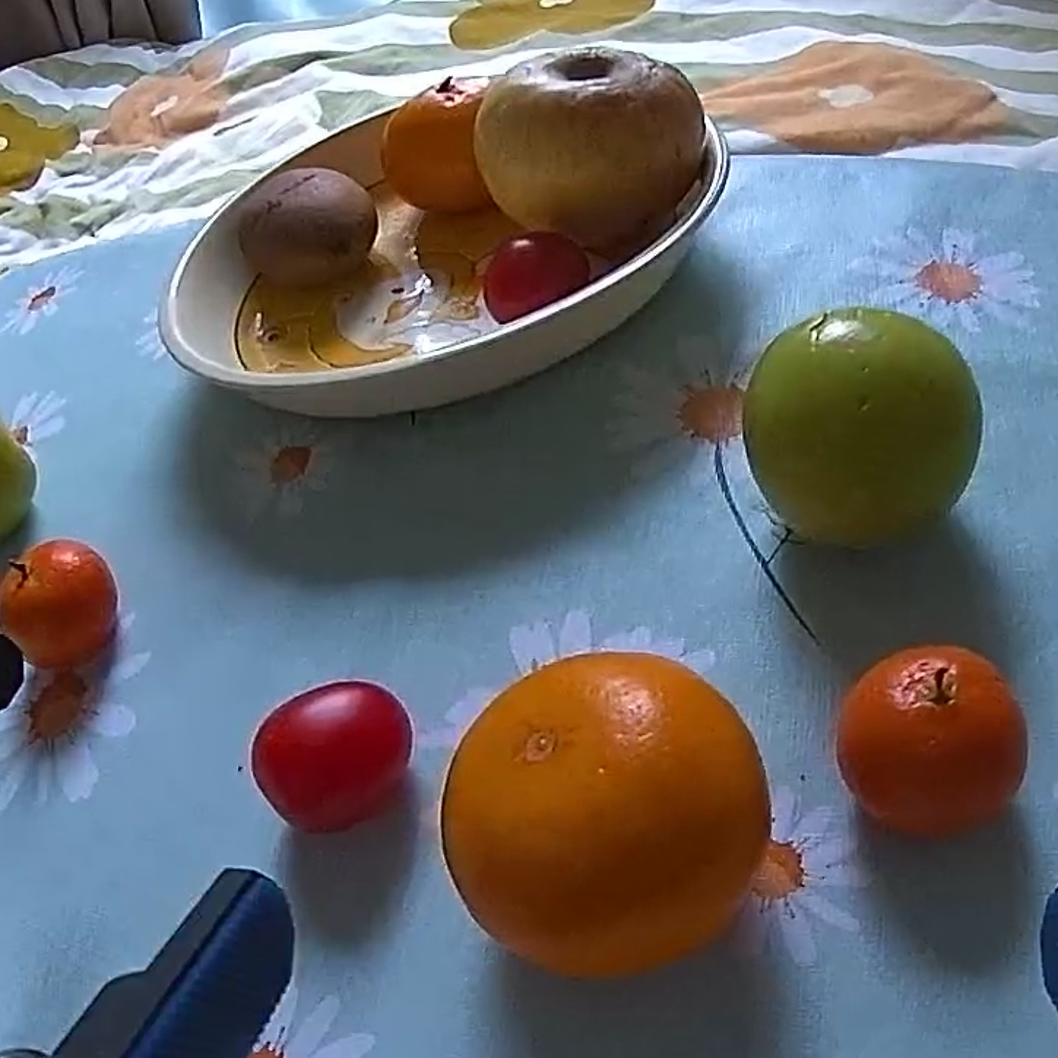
breadth of the orange at (x=604, y=816): 2.1in.
far object the small green fruit at (x=864, y=406) vs the bowl at (x=393, y=320): The bowl.
nearer to lens (the red tomato at (x=329, y=756) / the orange at (x=604, y=816)): The orange.
